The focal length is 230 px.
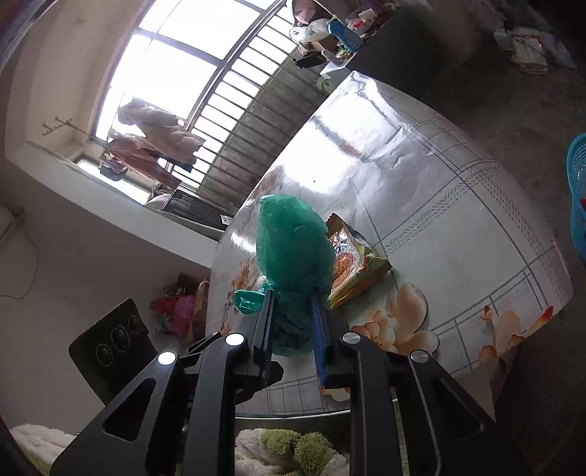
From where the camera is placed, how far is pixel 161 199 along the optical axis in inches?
84.86

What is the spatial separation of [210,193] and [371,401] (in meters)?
2.856

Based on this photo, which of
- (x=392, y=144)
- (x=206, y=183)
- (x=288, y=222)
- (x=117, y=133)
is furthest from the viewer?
(x=206, y=183)

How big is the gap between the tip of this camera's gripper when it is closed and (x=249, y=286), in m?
0.284

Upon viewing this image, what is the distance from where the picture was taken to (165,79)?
1.702 metres

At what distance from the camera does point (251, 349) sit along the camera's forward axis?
0.247 feet

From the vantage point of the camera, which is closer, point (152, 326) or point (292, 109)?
point (152, 326)

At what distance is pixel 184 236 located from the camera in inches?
58.43

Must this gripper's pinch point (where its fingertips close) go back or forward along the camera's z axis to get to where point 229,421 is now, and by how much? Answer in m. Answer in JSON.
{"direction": "back", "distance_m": 0.084}

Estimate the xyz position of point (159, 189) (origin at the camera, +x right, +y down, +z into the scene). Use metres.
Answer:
(-1.594, -0.649, 2.373)

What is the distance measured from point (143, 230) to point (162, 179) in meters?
0.747

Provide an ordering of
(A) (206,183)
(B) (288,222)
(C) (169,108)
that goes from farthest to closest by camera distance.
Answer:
1. (A) (206,183)
2. (C) (169,108)
3. (B) (288,222)

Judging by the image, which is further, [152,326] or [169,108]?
[169,108]

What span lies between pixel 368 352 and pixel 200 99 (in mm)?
2575

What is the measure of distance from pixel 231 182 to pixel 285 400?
103.86 inches

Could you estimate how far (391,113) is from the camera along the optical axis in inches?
9.77

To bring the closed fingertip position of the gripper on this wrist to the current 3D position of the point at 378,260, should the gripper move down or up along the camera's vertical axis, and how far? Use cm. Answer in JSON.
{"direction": "up", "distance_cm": 2.2}

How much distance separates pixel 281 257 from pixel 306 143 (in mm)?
398

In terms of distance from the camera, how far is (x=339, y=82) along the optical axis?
961 millimetres

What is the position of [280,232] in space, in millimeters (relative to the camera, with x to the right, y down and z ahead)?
(-5, -5, 116)

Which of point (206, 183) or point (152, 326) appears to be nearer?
point (152, 326)

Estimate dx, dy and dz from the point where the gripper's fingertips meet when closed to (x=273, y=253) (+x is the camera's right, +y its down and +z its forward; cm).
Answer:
(-1.0, -3.1, -1.2)

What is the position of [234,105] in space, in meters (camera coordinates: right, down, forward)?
(-0.576, -1.415, 1.972)

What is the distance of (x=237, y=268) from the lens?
0.487 meters

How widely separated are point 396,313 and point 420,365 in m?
0.098

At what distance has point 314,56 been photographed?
128.3 centimetres

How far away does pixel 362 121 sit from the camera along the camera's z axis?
0.299 m
